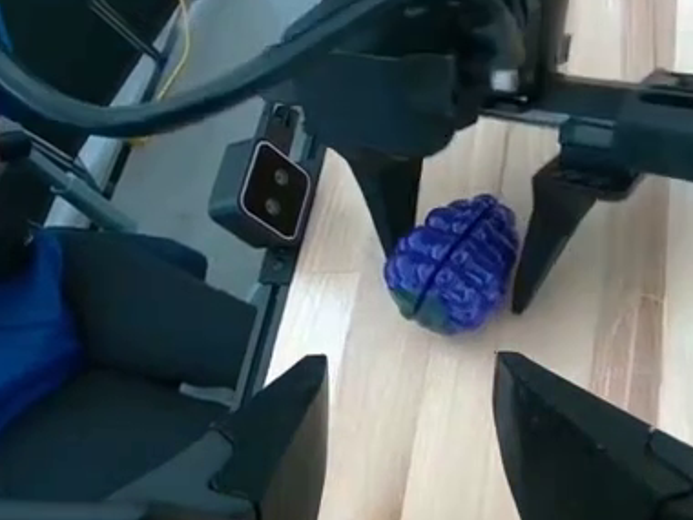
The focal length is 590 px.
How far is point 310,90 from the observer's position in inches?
6.89

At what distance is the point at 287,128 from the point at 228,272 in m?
1.322

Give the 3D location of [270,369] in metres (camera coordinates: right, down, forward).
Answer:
(-0.040, 0.058, 0.311)

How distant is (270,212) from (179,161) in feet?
5.946

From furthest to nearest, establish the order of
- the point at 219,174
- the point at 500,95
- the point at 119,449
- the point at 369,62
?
the point at 119,449 > the point at 219,174 > the point at 500,95 > the point at 369,62

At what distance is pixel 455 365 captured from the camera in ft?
0.846

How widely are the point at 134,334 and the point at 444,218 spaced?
647 mm

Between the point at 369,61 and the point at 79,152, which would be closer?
the point at 369,61

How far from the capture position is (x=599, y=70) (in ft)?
0.919

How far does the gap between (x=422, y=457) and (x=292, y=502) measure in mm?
187

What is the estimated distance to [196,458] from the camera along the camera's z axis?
65 mm

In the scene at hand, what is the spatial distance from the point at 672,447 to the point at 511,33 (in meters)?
0.122

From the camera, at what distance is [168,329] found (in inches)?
31.65

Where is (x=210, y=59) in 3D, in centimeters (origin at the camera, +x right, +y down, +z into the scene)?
(-51.4, -75.9, 224.9)

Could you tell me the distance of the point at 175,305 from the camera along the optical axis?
2.675 feet

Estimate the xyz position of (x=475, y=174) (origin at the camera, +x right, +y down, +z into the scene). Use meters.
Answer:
(0.064, -0.043, 0.294)

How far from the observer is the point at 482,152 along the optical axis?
0.976 ft

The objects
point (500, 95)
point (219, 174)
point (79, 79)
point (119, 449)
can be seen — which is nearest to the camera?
point (500, 95)

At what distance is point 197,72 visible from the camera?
2.260 meters

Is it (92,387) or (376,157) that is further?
(92,387)

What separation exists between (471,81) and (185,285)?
2.423 ft

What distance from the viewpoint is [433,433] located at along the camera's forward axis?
0.250 meters

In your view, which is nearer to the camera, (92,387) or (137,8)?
(92,387)
